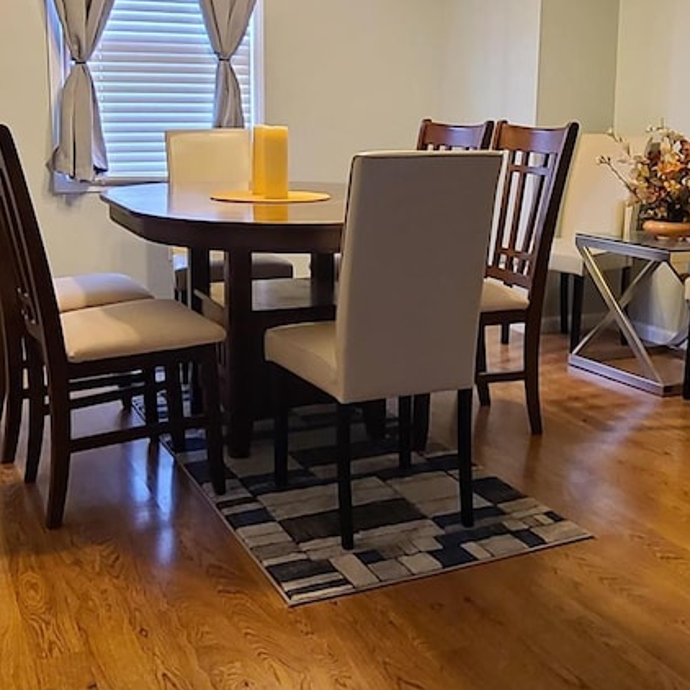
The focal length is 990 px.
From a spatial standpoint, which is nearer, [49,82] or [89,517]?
[89,517]

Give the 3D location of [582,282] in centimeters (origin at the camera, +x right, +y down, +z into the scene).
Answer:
(110, -29, 451)

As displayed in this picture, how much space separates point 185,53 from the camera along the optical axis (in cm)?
483

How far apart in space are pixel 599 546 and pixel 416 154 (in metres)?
1.09

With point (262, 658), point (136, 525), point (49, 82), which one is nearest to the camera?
point (262, 658)

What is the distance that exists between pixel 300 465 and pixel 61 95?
2.46 metres

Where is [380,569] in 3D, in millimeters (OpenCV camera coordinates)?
(84, 528, 2370)

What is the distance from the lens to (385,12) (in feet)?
16.9

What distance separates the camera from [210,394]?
278 cm

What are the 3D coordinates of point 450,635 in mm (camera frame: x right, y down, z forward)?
(221, 605, 2102)

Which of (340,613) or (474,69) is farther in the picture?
(474,69)

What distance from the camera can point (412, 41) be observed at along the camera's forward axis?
5.25 m

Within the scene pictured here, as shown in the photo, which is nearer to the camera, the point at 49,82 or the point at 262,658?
the point at 262,658

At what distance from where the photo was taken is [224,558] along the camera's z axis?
96.3 inches

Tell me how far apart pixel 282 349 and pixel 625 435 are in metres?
1.33

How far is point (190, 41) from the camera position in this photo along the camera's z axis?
482 centimetres

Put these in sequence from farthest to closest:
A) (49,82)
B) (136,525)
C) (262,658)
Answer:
(49,82), (136,525), (262,658)

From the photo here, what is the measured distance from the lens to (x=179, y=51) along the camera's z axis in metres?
4.82

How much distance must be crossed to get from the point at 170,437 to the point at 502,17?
285cm

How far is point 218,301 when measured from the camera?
3318 millimetres

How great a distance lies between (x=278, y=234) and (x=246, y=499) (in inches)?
28.9

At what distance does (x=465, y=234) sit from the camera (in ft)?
7.81

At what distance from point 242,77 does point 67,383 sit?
9.28 feet
